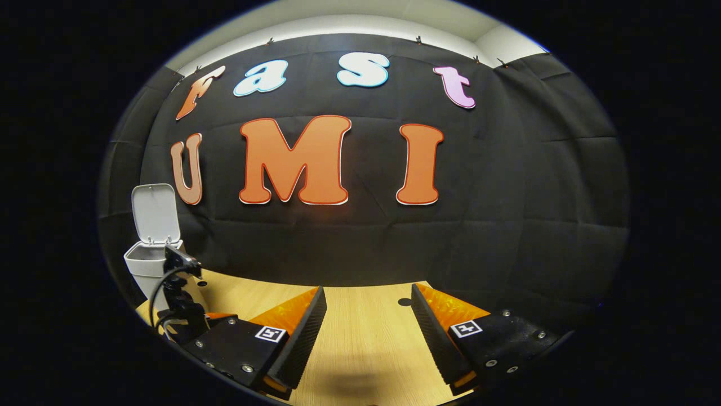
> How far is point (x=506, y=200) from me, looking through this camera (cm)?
61.0 cm
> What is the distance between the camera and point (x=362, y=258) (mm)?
625 mm
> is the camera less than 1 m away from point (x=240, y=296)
Yep
